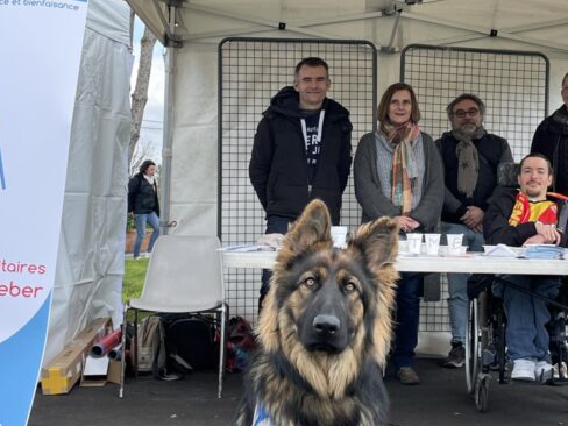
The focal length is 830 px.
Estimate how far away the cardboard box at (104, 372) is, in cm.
570.7
